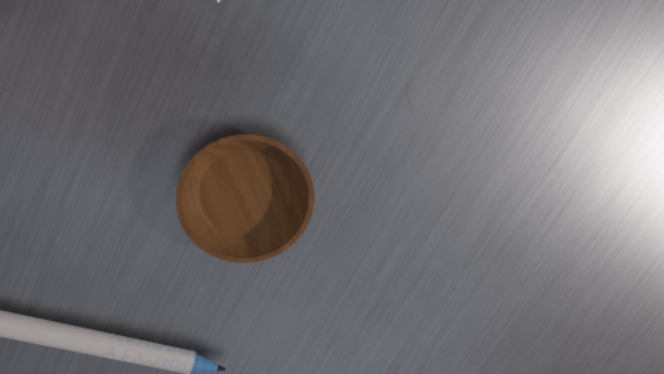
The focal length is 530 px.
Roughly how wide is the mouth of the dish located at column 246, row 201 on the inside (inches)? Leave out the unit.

2

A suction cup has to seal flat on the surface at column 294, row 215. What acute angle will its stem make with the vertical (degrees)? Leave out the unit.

50

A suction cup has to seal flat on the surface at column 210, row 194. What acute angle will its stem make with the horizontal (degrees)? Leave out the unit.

90

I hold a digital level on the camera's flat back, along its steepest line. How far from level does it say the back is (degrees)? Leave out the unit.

23

